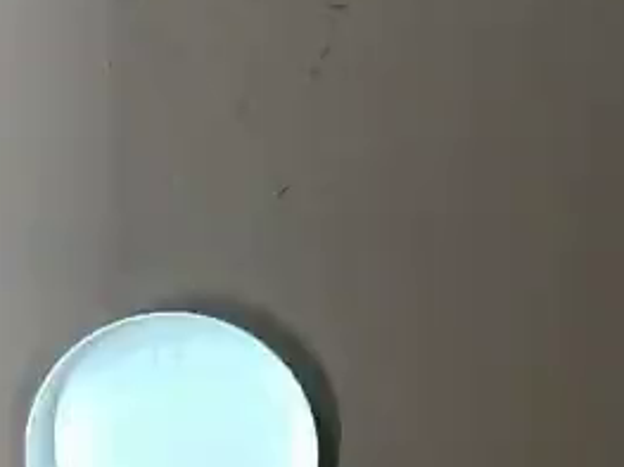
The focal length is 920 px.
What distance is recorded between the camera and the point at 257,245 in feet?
1.892

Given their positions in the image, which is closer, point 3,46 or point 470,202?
point 3,46

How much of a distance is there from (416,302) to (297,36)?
18.1 cm

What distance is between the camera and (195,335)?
56.9 centimetres

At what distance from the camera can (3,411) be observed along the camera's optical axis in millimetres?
570

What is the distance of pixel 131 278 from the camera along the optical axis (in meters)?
0.570

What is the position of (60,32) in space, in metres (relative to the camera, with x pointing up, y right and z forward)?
(0.123, -0.154, 0.551)

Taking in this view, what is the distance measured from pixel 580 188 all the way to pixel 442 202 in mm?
86

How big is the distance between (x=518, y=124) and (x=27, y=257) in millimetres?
316

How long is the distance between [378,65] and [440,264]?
130 mm

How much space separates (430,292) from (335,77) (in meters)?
0.148

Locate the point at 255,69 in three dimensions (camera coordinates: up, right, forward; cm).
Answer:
(10.0, -3.6, 56.6)

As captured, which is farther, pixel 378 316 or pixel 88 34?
pixel 378 316

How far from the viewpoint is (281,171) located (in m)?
0.574

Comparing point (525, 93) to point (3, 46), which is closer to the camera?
point (3, 46)

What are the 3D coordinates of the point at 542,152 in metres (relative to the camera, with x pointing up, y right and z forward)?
(0.050, 0.140, 0.589)

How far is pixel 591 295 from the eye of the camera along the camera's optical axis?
601 millimetres

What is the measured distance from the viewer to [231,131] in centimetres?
56.8

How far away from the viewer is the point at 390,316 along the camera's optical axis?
58.9cm

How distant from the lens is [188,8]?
55.8 cm

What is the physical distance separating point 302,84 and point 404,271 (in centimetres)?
13.3
